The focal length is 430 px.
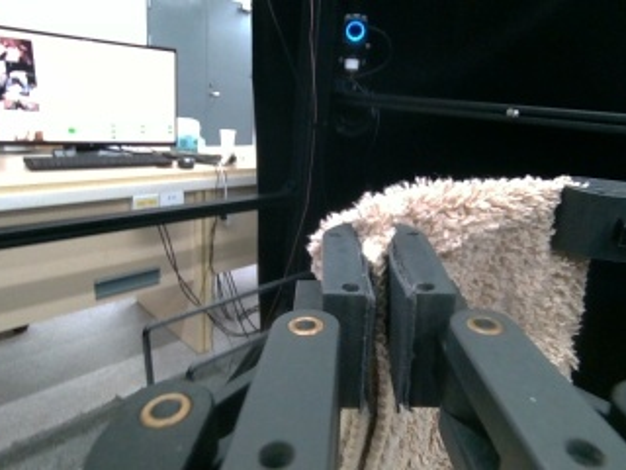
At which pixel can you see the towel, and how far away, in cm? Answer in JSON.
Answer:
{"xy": [478, 235], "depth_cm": 15.2}

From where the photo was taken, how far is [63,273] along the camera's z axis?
1.287 m

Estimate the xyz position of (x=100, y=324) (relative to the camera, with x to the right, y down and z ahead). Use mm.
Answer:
(-925, 388, 1876)

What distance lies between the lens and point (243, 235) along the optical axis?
67.03 inches

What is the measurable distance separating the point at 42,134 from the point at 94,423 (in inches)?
37.61

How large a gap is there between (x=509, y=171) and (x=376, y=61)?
0.510m

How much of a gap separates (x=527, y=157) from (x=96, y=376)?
1565 mm

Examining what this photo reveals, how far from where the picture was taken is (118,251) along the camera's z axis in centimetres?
138.2

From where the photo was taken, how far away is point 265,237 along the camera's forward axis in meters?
1.413

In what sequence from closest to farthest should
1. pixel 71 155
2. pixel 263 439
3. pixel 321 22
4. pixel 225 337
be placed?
pixel 263 439
pixel 321 22
pixel 71 155
pixel 225 337

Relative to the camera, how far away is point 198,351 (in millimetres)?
1720

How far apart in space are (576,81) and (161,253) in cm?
131.1

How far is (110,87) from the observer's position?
151.5cm

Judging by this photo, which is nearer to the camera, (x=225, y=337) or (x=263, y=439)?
(x=263, y=439)

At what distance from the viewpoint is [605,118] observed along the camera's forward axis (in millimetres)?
841

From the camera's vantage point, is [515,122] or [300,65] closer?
[515,122]

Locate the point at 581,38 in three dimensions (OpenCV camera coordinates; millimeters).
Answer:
(571, -418, 875)

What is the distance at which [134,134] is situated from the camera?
1.612 metres
